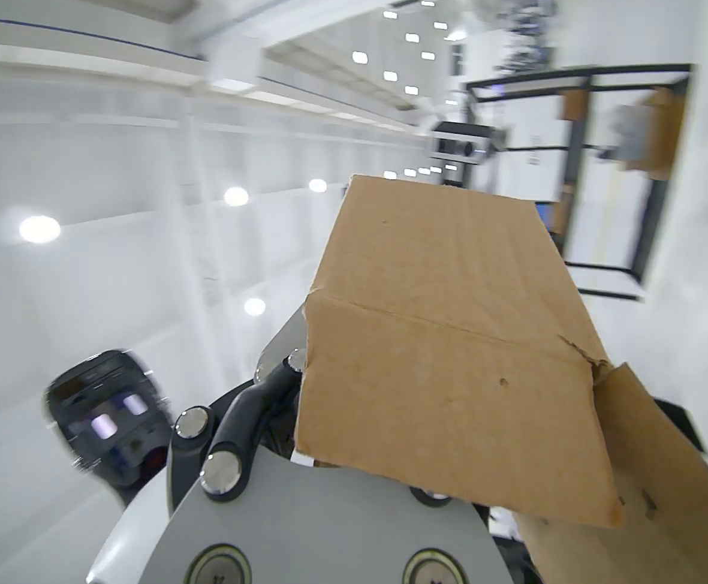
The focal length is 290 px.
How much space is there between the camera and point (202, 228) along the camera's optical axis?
3651mm

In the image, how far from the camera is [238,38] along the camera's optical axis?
2.832 m

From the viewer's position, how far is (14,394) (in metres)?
2.516

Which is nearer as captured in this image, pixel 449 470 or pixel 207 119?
pixel 449 470

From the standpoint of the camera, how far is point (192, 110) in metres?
3.255

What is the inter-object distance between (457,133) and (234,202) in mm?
4165

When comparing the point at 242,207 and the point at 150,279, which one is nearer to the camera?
the point at 150,279

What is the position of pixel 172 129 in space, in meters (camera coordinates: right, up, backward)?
(-2.212, 1.931, -3.197)

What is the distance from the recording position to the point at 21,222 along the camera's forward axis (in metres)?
2.333

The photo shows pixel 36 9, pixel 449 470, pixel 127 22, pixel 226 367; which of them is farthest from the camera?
pixel 226 367

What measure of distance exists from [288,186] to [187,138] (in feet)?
5.254

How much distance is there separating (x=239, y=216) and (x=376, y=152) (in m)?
3.334

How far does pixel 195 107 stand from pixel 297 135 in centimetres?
159.3

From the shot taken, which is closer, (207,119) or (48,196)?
(48,196)

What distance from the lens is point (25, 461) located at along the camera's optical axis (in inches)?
105.40

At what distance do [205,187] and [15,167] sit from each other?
1.746 metres

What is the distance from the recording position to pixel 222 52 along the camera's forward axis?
9.338 feet

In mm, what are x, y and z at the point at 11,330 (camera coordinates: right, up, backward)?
(-3286, -381, -2423)

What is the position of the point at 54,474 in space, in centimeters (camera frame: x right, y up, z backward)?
(-336.4, -207.9, -291.6)

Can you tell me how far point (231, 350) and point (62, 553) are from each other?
3085 mm

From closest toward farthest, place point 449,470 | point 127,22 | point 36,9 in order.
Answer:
point 449,470
point 36,9
point 127,22

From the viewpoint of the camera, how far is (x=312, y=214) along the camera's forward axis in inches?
192.73

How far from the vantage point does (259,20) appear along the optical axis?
2.786 metres
